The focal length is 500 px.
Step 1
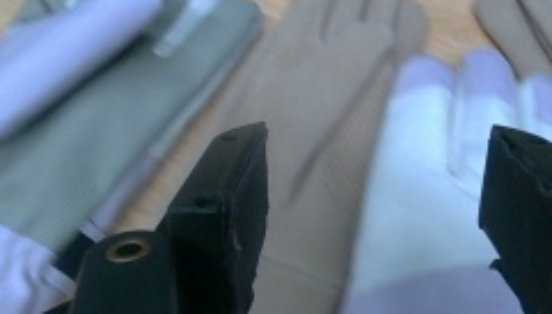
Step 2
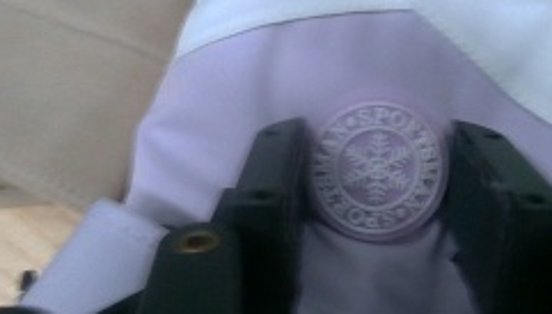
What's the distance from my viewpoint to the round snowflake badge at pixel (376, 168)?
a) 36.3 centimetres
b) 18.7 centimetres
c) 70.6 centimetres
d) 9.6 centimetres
d
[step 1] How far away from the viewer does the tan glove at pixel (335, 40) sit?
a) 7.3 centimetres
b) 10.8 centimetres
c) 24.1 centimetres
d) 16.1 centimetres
c
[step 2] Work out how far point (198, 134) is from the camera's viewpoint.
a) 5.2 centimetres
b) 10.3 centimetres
b
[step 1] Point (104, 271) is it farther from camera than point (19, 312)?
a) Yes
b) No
b
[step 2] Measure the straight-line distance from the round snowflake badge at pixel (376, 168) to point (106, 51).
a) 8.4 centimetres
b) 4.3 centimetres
a
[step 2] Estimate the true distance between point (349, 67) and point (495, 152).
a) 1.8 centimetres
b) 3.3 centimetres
b
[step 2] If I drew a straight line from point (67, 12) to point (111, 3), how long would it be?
1.3 centimetres
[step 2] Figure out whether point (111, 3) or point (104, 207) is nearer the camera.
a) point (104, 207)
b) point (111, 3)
a
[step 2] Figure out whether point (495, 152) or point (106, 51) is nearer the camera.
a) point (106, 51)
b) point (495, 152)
b
